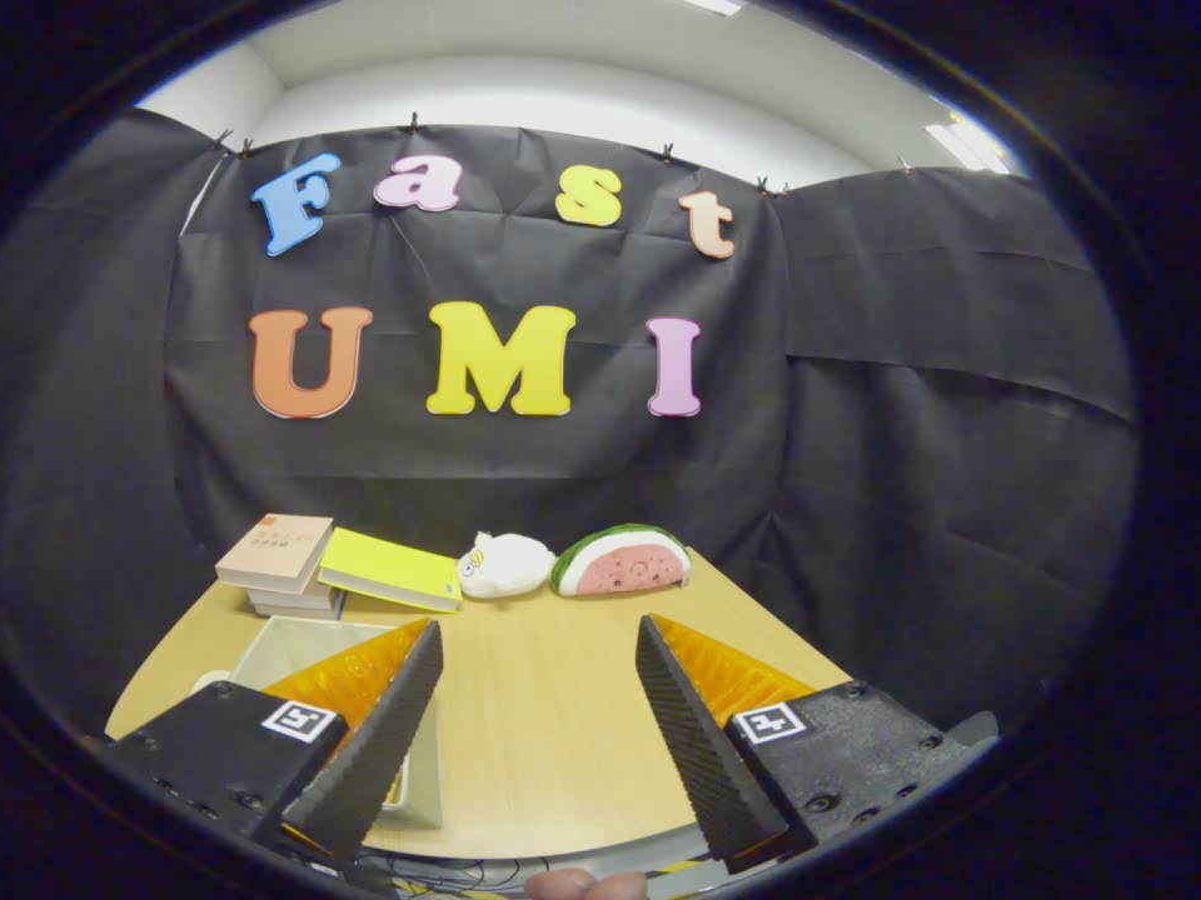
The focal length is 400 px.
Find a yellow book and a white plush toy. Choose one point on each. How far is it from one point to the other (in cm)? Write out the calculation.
Yellow book: pixel (393, 569), depth ≈ 68.0 cm
White plush toy: pixel (506, 565), depth ≈ 74.3 cm
Gap in the image plane ≈ 20.4 cm
Depth gap = 74.3 − 68.0 = 6.3 cm
Straight-line distance = √(gap in the image plane² + depth gap²) = √(20.4² + 6.3²) = 21.4 cm
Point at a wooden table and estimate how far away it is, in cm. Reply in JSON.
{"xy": [547, 725], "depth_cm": 40.4}
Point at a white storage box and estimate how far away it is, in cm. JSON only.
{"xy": [290, 650], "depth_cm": 38.9}
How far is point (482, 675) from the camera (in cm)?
51.0
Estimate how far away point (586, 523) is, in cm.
108.6
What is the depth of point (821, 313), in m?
0.924
